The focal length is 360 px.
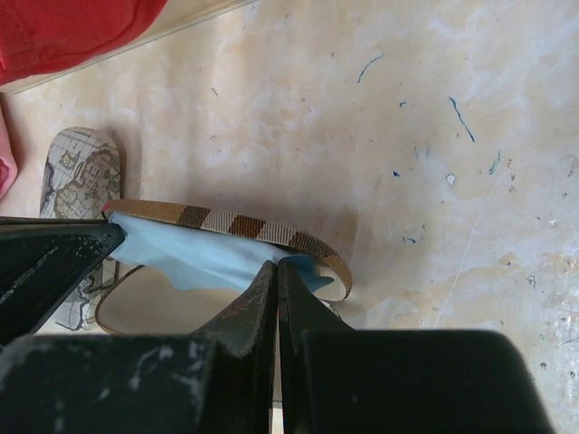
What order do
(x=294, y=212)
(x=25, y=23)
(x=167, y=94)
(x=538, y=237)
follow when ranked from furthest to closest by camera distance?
(x=167, y=94), (x=294, y=212), (x=538, y=237), (x=25, y=23)

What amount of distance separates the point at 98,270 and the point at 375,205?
0.687ft

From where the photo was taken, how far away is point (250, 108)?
221mm

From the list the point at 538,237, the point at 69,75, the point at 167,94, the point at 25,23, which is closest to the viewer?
the point at 25,23

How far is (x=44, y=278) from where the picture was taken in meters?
0.184

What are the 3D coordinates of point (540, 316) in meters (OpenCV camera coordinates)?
(0.109, 0.042, 0.152)

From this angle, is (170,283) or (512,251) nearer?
(512,251)

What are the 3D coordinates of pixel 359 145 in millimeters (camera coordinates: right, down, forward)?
(37, -40, 189)

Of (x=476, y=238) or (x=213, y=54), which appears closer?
(x=476, y=238)

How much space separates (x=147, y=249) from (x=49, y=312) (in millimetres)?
58

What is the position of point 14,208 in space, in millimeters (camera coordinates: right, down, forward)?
(-283, -12, 362)

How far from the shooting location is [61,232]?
186mm

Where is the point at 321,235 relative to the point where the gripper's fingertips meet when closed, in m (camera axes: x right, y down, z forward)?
(0.022, -0.011, 0.052)

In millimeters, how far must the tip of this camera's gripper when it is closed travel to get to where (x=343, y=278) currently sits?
30

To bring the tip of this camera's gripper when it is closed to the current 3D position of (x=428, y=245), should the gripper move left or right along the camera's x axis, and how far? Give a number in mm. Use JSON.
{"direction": "right", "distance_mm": 72}

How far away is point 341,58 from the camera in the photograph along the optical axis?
0.192 meters

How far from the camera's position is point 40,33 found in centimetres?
10.9

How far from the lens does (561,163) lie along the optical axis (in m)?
0.148

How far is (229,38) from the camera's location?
0.747 ft

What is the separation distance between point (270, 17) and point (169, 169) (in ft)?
0.400

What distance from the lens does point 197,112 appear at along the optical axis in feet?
0.794

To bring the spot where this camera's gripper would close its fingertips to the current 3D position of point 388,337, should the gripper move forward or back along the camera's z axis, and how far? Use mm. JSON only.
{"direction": "back", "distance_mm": 115}

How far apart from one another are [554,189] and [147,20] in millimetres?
195

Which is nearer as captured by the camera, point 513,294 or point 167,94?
point 513,294

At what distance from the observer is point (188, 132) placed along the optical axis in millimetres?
246
